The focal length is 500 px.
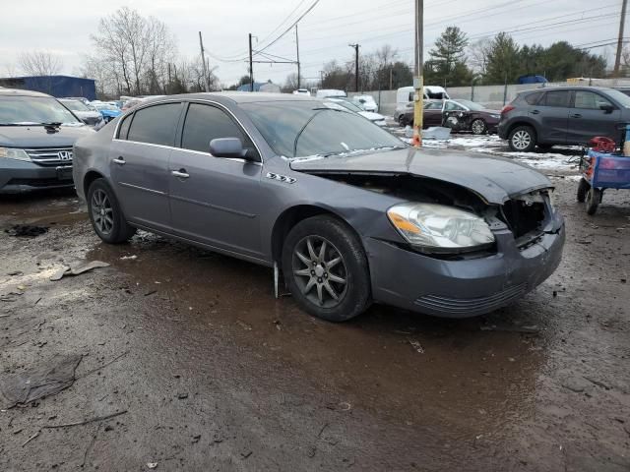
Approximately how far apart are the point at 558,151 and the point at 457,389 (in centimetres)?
1273

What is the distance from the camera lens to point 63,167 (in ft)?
25.4

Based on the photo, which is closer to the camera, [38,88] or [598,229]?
[598,229]

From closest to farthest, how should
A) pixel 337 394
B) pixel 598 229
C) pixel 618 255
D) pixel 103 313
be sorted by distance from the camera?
1. pixel 337 394
2. pixel 103 313
3. pixel 618 255
4. pixel 598 229

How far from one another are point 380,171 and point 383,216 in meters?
0.34

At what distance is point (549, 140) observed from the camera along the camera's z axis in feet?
41.1

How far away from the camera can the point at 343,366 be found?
2971 mm

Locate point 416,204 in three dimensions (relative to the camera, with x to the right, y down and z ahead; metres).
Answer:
(0.62, -0.20, 3.05)

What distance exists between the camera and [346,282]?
129 inches

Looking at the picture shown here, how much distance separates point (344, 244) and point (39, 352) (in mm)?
2080

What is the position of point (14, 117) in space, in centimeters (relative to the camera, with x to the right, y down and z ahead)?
(-499, -197, 829)

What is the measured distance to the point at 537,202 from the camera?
11.6 ft

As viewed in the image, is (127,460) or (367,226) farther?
(367,226)

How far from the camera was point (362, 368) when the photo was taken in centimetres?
295

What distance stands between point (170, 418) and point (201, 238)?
2.01m

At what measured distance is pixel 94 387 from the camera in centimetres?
280

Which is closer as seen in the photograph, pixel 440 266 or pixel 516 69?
pixel 440 266

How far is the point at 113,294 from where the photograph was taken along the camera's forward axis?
4.17 metres

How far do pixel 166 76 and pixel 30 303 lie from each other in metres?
66.8

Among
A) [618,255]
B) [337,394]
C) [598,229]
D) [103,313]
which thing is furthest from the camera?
[598,229]

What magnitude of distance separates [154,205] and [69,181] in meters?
4.02

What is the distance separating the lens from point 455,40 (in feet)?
213

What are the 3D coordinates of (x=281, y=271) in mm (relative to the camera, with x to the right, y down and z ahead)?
(-279, 295, 4098)
